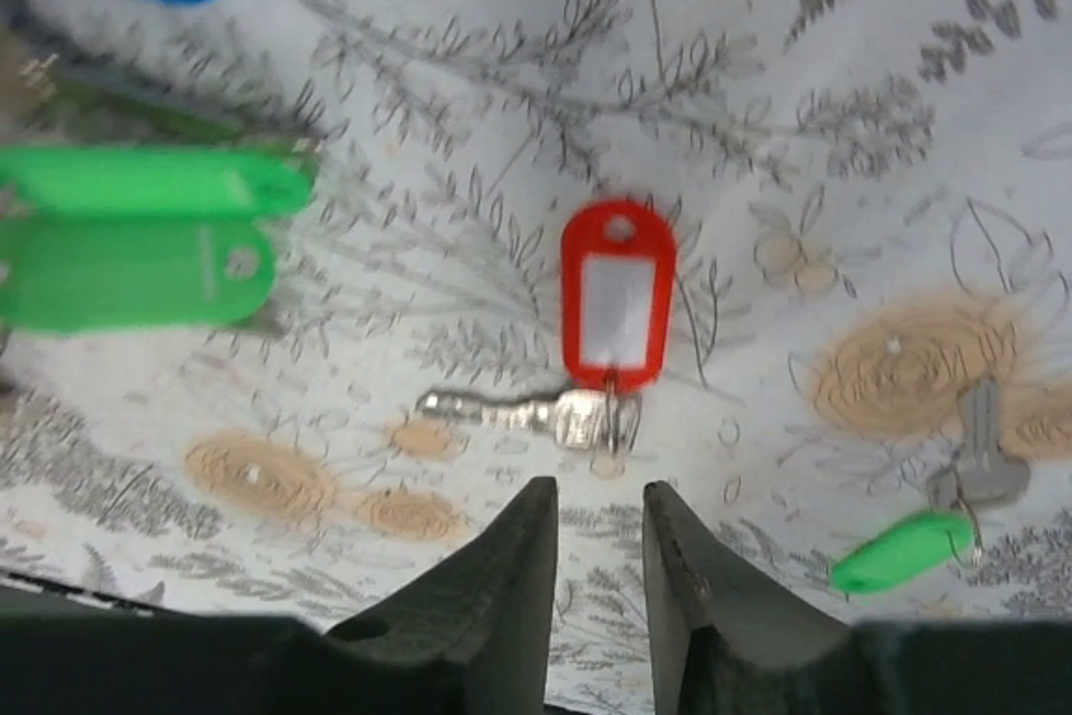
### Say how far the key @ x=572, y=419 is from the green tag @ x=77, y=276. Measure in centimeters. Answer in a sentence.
In the real scene, the key @ x=572, y=419 and the green tag @ x=77, y=276 are separated by 10.2 centimeters, point to point.

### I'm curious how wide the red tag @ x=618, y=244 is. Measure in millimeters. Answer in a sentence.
The real width of the red tag @ x=618, y=244 is roughly 22 millimeters.

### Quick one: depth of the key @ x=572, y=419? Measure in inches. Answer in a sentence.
Measured from the camera, the key @ x=572, y=419 is 7.0 inches away.

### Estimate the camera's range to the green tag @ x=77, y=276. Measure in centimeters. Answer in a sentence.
In camera coordinates, the green tag @ x=77, y=276 has a depth of 12.2 centimeters.

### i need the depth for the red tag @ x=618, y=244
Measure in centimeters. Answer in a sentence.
In this image, the depth of the red tag @ x=618, y=244 is roughly 13.7 centimeters.

